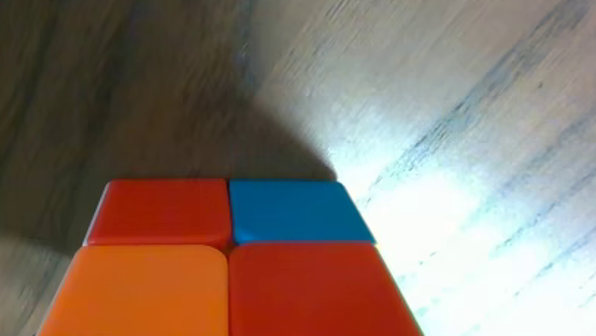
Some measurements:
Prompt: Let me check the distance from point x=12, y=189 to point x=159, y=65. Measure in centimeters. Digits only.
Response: 4.1

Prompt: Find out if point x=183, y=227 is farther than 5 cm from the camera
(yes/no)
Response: yes

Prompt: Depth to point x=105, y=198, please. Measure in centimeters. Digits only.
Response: 8.7

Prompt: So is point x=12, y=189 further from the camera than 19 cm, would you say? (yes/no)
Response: no

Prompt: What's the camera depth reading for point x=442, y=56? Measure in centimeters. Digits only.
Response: 10.0

